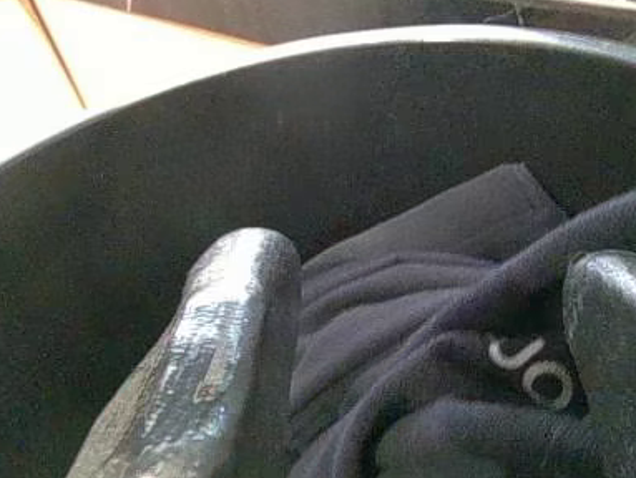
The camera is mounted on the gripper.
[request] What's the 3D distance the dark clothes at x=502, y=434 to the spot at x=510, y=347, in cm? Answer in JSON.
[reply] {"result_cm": 1.7}
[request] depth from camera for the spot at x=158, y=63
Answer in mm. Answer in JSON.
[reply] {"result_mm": 908}
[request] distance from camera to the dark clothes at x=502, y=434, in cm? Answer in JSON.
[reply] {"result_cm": 10.9}
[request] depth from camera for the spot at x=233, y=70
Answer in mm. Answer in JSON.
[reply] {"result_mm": 251}
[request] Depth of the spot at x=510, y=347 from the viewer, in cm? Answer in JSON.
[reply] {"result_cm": 12.0}
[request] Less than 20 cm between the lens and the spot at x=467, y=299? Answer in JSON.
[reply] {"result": true}
